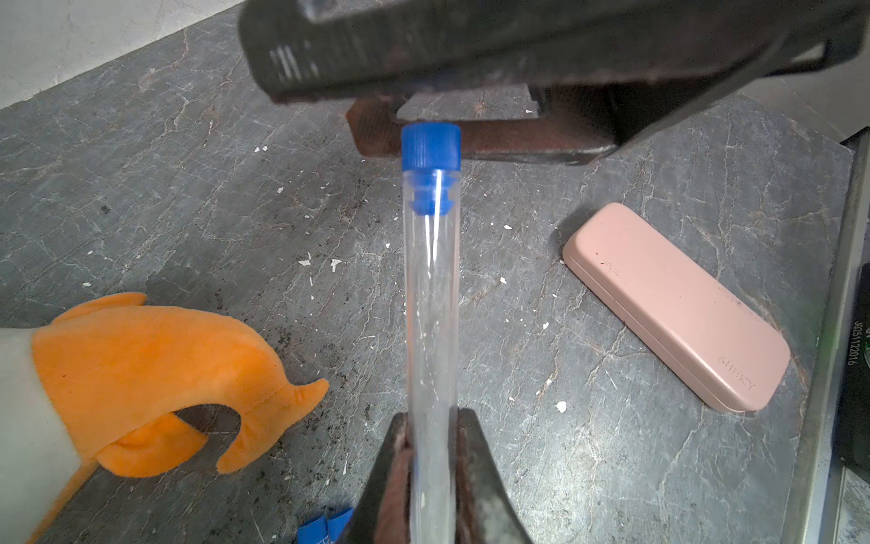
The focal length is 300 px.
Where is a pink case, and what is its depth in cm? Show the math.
Pixel: (711, 338)
Endpoints: (647, 345), (708, 273)
Span in pixels = √((708 − 647)² + (345 − 273)²) = 94 px
Physical span ≈ 7.3 cm
Distance from the camera = focal length × physical span ÷ span in pixels = 300 × 7.3 ÷ 94 = 23.3 cm
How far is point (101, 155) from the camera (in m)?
0.283
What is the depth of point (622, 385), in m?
0.231
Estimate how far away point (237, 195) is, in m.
0.276
